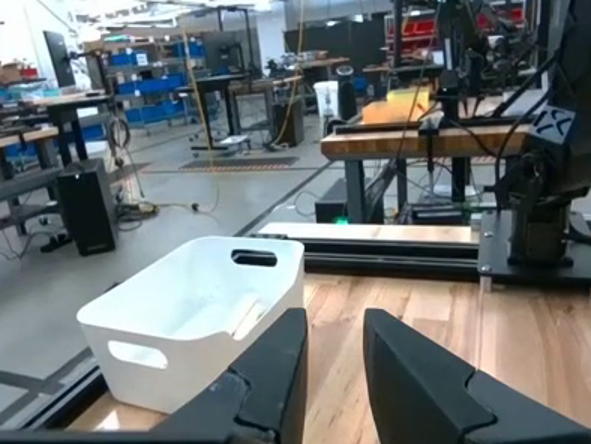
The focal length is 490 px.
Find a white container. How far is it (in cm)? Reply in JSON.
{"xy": [227, 290], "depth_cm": 54.1}
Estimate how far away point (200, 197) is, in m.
4.371
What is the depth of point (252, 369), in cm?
7.3
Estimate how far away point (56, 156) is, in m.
3.800
